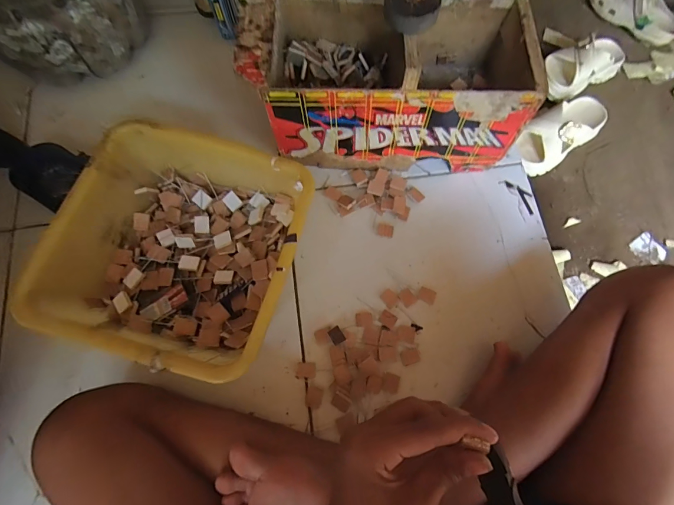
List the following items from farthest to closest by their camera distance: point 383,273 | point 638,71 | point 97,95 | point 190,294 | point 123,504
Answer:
point 638,71
point 97,95
point 383,273
point 190,294
point 123,504

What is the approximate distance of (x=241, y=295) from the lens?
1.599ft

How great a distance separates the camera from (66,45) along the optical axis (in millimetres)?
545

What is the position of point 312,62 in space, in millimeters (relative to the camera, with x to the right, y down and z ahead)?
(-32, -266, 512)

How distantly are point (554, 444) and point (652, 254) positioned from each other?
1.647 ft

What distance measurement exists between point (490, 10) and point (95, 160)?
544 mm

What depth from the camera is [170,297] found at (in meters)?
0.467

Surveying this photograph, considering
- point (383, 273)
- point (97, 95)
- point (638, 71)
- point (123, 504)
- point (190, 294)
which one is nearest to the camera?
point (123, 504)

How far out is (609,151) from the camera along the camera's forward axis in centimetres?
72.0

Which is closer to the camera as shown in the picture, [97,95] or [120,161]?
[120,161]

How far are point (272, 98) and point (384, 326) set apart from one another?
12.91 inches

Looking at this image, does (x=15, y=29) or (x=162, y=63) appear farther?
(x=162, y=63)

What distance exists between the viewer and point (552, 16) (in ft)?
2.974

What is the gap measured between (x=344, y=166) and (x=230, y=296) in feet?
0.848

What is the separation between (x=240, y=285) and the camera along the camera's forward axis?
1.590ft

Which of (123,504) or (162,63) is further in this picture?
(162,63)

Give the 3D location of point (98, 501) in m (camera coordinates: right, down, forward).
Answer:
(-0.227, 0.240, 0.362)

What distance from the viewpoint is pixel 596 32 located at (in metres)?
0.860

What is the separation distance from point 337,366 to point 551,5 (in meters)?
1.077

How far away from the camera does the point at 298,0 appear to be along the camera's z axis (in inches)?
18.93

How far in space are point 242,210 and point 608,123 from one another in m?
0.780

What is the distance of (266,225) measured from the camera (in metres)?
0.498

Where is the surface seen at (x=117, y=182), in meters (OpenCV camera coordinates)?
(-0.280, -0.089, 0.488)
